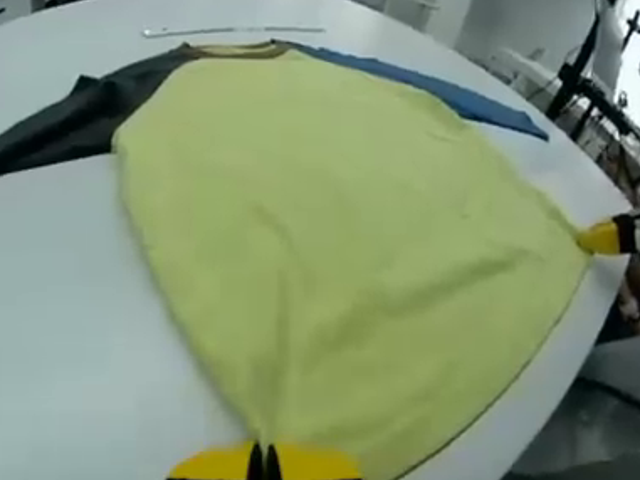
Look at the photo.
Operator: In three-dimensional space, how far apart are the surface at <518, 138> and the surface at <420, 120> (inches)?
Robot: My estimate is 8.2 in.
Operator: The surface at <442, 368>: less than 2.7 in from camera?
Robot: no
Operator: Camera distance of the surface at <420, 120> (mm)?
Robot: It's roughly 349 mm from the lens.
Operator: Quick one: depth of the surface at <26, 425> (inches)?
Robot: 3.6 in, roughly.
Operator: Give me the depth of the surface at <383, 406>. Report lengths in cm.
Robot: The depth is 13.7 cm.
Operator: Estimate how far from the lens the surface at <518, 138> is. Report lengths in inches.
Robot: Approximately 17.6 in.
